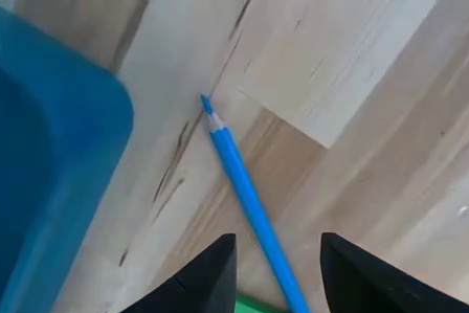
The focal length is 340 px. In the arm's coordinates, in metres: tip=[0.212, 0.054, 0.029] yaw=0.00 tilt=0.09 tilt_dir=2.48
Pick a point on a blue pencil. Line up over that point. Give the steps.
Blue pencil: pixel (254, 214)
Going straight down, the gripper lands at: (281, 202)
Error right in the image ≈ -0.012 m
Error up in the image ≈ -0.004 m
Image right, in the arm's axes = (cos(yaw), sin(yaw)) = (cos(0.00), sin(0.00)) = (1.000, 0.000)
Image up, in the arm's axes = (-sin(yaw), cos(yaw)) = (0.000, 1.000)
Move = error right × image right + error up × image up = -0.012 × (1.000, 0.000) + (-0.004) × (0.000, 1.000) = (-0.012, -0.004) m
New position = tip + move = (0.212, 0.054) + (-0.012, -0.004) = (0.200, 0.050) m
Length of the move = √((-0.012)² + (-0.004)²) = 0.013 m
Lined up already (within 0.02 m)? 0.013 < 0.02, so yes
